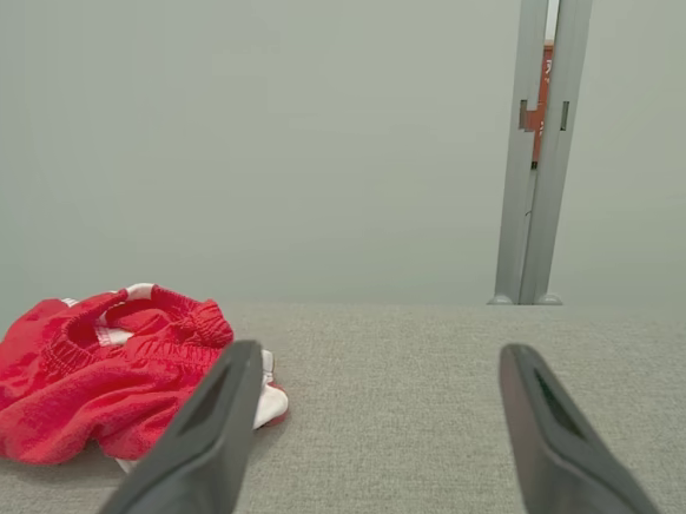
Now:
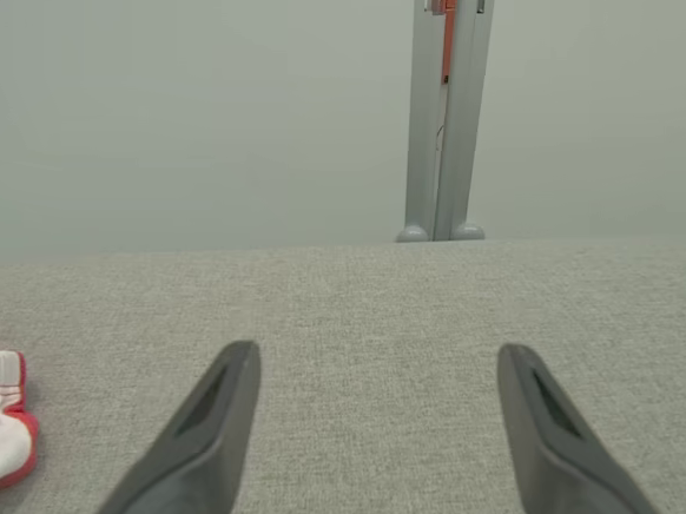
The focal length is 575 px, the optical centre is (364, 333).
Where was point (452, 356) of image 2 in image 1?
hidden
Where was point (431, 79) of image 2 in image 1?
[522, 174]
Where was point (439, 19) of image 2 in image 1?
[529, 135]
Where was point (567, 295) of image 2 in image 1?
[619, 343]
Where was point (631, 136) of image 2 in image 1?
out of view
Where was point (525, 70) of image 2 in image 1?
[599, 173]
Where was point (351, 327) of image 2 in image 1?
[467, 354]
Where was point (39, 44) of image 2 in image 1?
[227, 150]
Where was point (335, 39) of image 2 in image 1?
[446, 149]
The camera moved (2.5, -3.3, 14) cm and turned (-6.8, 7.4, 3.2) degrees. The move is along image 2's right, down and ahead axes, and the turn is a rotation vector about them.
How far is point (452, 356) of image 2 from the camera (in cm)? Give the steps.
In image 1: hidden, so can't triangulate
Estimated depth ≈ 24.7 cm
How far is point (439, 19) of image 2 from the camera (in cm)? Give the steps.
In image 1: (529, 135)
Lens distortion: small
Corrected for the turn = (529, 135) rotated by (6.8, -7.4, -3.2) degrees = (444, 55)
Disparity in y = 55 - 19 = 36 px
Pixels from centre = 55 - 333 = -278 px
Depth = (focal length * move down - pixels from centre * move ahead) / disparity = (575 * (-3.3) - (-278) * 14) / 36 = (-1897.5 - (-3892)) / 36 = 1994.5 / 36 = 55.4 cm
